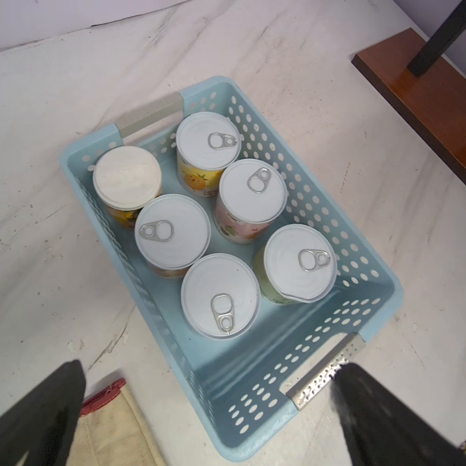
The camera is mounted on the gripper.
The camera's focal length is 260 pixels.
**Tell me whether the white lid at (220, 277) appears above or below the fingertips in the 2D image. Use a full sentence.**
In the 2D image, the white lid at (220, 277) is above the fingertips.

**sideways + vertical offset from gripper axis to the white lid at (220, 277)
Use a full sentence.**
The sideways and vertical offset from the gripper's axis to the white lid at (220, 277) is 0.7 centimeters right and 6.4 centimeters down.

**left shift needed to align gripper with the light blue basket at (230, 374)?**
No.

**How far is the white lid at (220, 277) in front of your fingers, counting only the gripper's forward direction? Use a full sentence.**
The white lid at (220, 277) lies ahead of the gripper tips, along the gripper axis, by 14.3 centimeters.

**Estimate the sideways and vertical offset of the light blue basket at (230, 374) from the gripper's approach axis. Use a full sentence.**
The alignment correction needed for the light blue basket at (230, 374) in the gripper's frame is 1.9 centimeters right and 16.8 centimeters down.

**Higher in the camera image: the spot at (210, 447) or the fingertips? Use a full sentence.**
In the camera image, the fingertips appear higher than the spot at (210, 447).

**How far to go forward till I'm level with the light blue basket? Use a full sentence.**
Depth-wise, along the approach, the light blue basket lies in front of the fingers by 12.3 centimeters.

